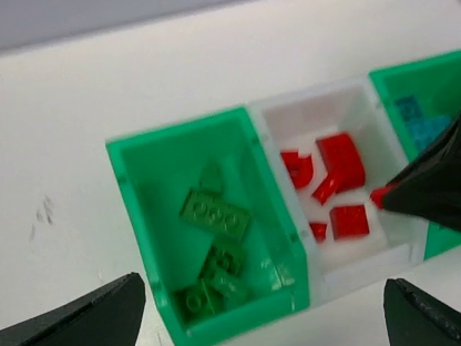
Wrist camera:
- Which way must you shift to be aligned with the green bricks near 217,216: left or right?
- For the green bricks near 217,216, it's left.
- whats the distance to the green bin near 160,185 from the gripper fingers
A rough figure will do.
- About 30 cm straight-line.
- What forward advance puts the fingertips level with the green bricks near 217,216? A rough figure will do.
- Estimated 19 cm.
